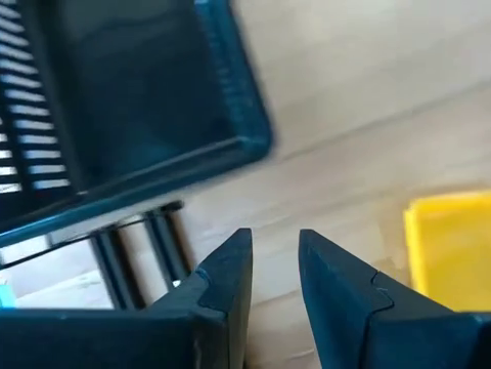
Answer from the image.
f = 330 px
Operator question: how far should I jog the arm left/right and up/down to center on the black basket at x=92, y=101, in centimeters?
Left by 15.9 cm, then up by 2.5 cm.
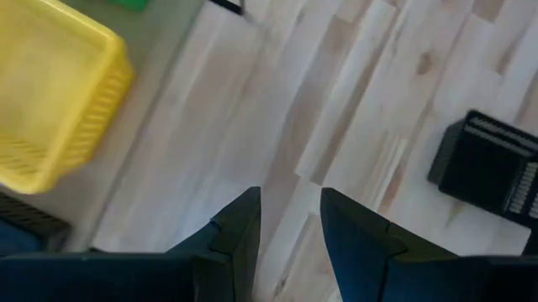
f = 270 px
Operator question: how far should I jog the arm left/right and up/down to center on the yellow basket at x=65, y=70, in centimeters?
Left by 18.4 cm, then up by 4.4 cm.
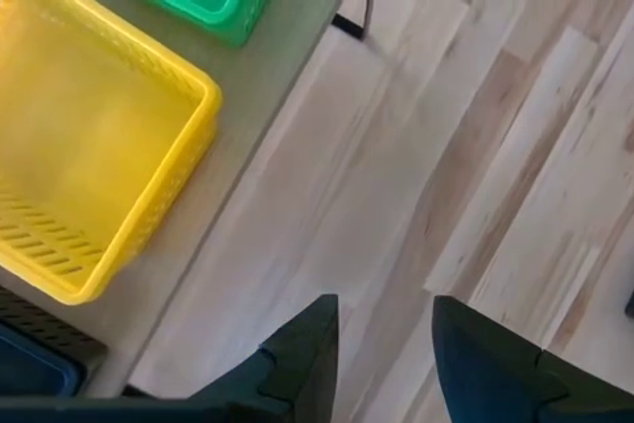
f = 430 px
Operator question: how far should I jog the arm left/right and up/down to center on the yellow basket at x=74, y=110, in centimeters?
Left by 17.1 cm, then up by 4.3 cm.
